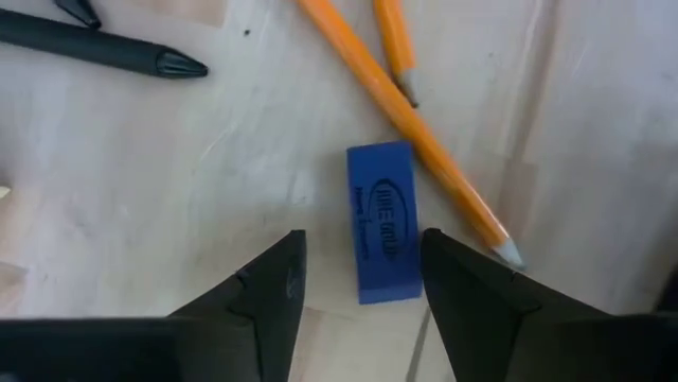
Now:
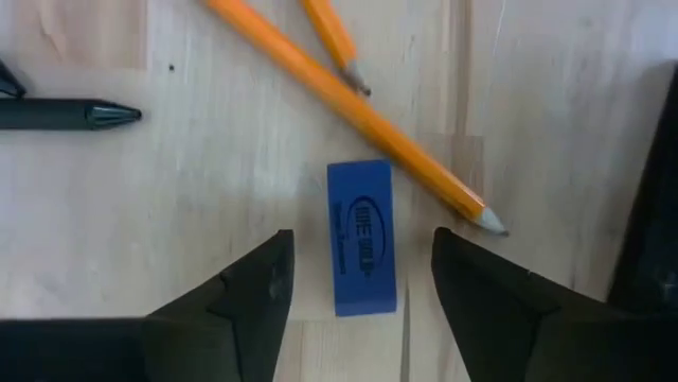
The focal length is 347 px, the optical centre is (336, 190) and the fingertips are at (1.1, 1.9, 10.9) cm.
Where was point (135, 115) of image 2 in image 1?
[202, 70]
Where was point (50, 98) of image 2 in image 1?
[124, 36]
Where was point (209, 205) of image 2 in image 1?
[253, 172]
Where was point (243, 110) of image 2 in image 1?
[306, 89]
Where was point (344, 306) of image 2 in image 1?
[368, 292]
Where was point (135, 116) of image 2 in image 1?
[201, 72]
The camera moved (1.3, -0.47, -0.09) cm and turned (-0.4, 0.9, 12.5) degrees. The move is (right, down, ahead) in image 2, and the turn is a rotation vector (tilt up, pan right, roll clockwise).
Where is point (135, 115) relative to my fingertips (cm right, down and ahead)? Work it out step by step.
Match in image 1: (202, 70)
Lens distortion: small
Without the rotation = (202, 70) rotated by (0.4, -0.9, -12.5) degrees = (172, 99)
Shift in x = 172 − 135 = 37 px
Pixels from centre = 172 − 336 = -164 px
Depth = (focal length × move right − pixels from centre × move ahead) ÷ shift = (347 × 1.3 − (-164) × (-0.09)) ÷ 37 = (451.1 − 14.76) ÷ 37 = 436.34 ÷ 37 = 11.8 cm
Right of the camera = (x − centre x) × depth ÷ focal length = (135 − 336) × 11.8 ÷ 347 = -6.8 cm
Down from the camera = (y − centre y) × depth ÷ focal length = (115 − 190) × 11.8 ÷ 347 = -2.6 cm
Offset = (right, down, depth) − fingertips = (-6.8, -2.6, 11.8) − (1.1, 1.9, 10.9) = (-7.9, -4.5, 0.9) cm
If I closed now, would that point be between the fingertips? no
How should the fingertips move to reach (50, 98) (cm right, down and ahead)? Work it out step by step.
Match in image 1: (124, 36)
Lens distortion: small
Without the rotation = (124, 36) rotated by (0.4, -0.9, -12.5) degrees = (87, 82)
Shift in x = 87 − 50 = 37 px
Pixels from centre = 87 − 336 = -249 px
Depth = (focal length × move right − pixels from centre × move ahead) ÷ shift = (347 × 1.3 − (-249) × (-0.09)) ÷ 37 = (451.1 − 22.41) ÷ 37 = 428.69 ÷ 37 = 11.6 cm
Right of the camera = (x − centre x) × depth ÷ focal length = (50 − 336) × 11.6 ÷ 347 = -9.6 cm
Down from the camera = (y − centre y) × depth ÷ focal length = (98 − 190) × 11.6 ÷ 347 = -3.1 cm
Offset = (right, down, depth) − fingertips = (-9.6, -3.1, 11.6) − (1.1, 1.9, 10.9) = (-10.7, -5.0, 0.7) cm
If I closed now, would that point be between the fingertips? no
